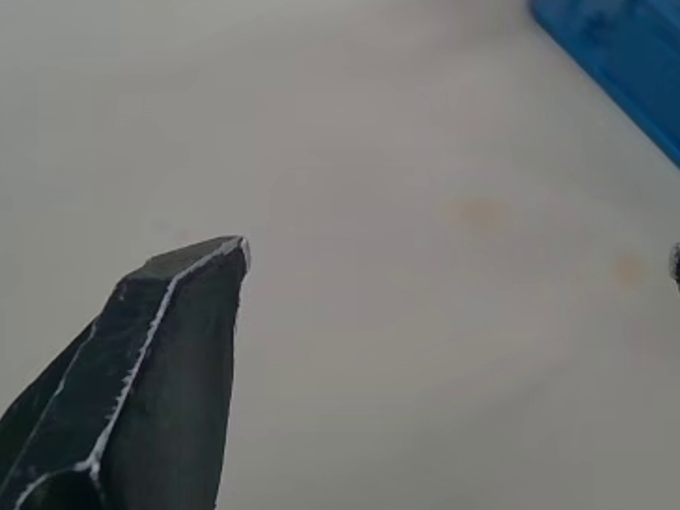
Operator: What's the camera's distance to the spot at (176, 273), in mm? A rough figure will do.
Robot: 80 mm.
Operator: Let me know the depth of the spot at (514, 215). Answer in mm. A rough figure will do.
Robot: 229 mm.
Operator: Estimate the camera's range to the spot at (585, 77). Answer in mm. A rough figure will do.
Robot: 262 mm.
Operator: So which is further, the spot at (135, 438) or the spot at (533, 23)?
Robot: The spot at (533, 23).
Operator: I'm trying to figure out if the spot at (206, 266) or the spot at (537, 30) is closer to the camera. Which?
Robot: The spot at (206, 266).
